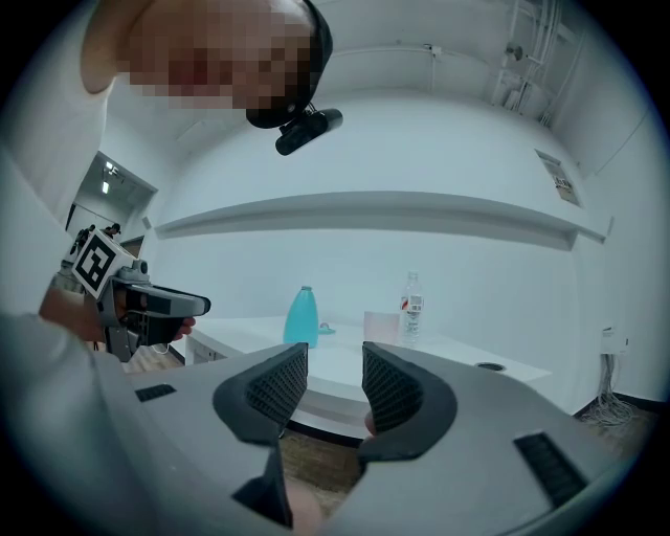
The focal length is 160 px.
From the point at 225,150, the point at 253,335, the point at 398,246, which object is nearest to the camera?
the point at 253,335

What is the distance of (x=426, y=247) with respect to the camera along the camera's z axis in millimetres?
811

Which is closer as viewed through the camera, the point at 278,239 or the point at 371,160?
the point at 371,160

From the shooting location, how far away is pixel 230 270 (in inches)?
44.42

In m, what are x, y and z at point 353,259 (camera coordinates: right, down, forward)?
(0.116, -0.043, 0.904)

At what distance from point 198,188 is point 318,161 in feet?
5.05

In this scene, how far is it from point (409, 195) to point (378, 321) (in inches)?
30.33

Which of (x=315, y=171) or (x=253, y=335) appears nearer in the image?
(x=253, y=335)

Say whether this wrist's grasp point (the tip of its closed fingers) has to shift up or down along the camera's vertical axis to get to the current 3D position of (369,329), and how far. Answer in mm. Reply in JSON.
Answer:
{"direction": "down", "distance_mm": 78}

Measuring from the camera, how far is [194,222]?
142.7 centimetres

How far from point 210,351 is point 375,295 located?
73.8cm

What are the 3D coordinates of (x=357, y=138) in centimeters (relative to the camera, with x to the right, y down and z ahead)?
(17.5, -92.1, 95.0)

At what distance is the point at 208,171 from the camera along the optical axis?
4.701ft

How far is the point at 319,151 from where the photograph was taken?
1.00m

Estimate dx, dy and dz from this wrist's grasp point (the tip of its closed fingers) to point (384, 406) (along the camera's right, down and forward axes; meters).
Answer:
(0.038, 0.031, -0.033)

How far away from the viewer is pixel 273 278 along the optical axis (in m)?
1.00

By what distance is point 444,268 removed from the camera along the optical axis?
758 mm

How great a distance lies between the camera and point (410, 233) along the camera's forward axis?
2.803 ft

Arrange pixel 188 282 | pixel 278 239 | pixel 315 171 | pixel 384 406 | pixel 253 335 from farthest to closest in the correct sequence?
1. pixel 188 282
2. pixel 278 239
3. pixel 315 171
4. pixel 253 335
5. pixel 384 406

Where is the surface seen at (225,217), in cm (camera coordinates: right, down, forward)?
(-100.5, -46.1, 127.8)

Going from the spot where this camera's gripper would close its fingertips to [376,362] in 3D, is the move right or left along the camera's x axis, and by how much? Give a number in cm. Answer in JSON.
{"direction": "right", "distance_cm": 3.4}

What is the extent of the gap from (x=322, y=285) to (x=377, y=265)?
0.33 m

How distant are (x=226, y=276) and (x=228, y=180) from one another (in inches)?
35.60

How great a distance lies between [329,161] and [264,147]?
0.79 meters

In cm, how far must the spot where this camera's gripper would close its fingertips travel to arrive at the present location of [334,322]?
77.1

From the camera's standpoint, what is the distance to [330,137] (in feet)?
3.34

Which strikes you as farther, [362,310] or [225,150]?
[225,150]
